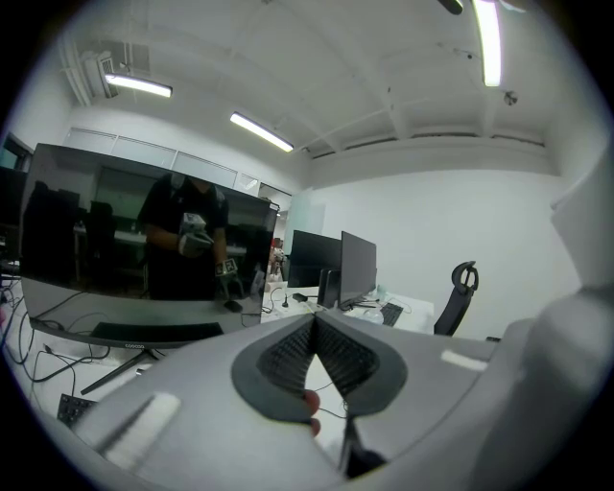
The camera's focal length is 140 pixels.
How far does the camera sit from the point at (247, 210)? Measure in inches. 12.0 in.
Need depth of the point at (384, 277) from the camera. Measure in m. 2.012 m.
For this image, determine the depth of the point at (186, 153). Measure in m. 1.710 m.
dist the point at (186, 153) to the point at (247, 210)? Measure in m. 2.720 m.
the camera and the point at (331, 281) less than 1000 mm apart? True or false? True.
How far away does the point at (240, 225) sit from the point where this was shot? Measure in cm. 29.9 cm.
